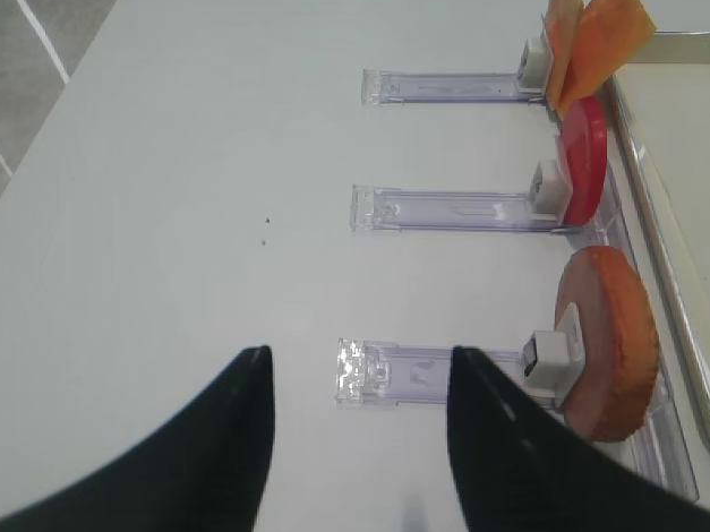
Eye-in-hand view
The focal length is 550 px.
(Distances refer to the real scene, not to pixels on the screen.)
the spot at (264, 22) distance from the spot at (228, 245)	27.7 cm.
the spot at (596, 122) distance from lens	33.2 cm.
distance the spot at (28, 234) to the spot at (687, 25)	58.4 cm.
